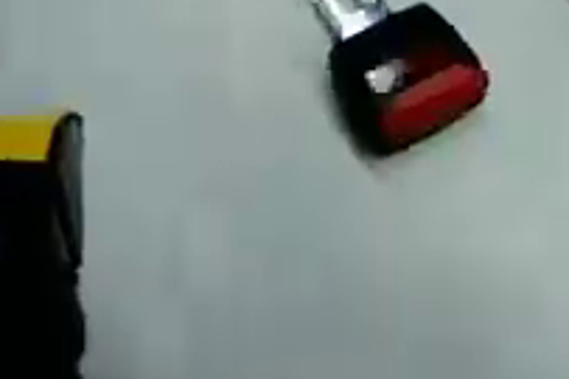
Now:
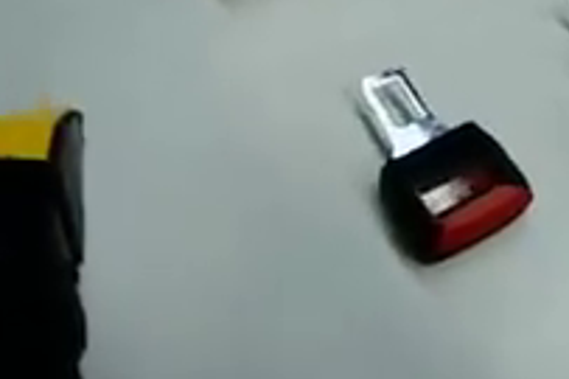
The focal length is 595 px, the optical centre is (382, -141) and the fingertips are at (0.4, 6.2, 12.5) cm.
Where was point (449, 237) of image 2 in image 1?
[398, 120]
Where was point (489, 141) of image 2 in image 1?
[440, 22]
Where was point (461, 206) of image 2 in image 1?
[409, 85]
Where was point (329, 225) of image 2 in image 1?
[277, 118]
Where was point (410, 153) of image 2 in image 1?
[358, 34]
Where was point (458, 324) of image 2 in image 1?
[412, 216]
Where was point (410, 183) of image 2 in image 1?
[362, 64]
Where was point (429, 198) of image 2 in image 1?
[374, 77]
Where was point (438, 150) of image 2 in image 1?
[387, 31]
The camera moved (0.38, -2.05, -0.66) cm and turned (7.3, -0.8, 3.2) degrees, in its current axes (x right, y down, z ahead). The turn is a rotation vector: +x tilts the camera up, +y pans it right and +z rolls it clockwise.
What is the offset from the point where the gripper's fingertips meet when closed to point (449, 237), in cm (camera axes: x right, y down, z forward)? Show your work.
Same point in image 1: (398, 120)
Lens distortion: too large to triangulate
Estimated depth ≈ 18.9 cm
Right of the camera ≈ 2.5 cm
Down from the camera ≈ 14.1 cm
From the fingertips = (right, down, depth) − fingertips = (2.5, 14.1, 18.9) − (0.4, 6.2, 12.5) = (2.1, 7.9, 6.4) cm
Would the fingertips close on that exact spot? no
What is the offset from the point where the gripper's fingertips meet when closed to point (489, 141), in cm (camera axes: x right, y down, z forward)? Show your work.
Same point in image 1: (440, 22)
Lens distortion: too large to triangulate
Estimated depth ≈ 21.7 cm
Right of the camera ≈ 4.3 cm
Down from the camera ≈ 11.3 cm
From the fingertips = (right, down, depth) − fingertips = (4.3, 11.3, 21.7) − (0.4, 6.2, 12.5) = (3.9, 5.1, 9.2) cm
Would the fingertips close on that exact spot? no
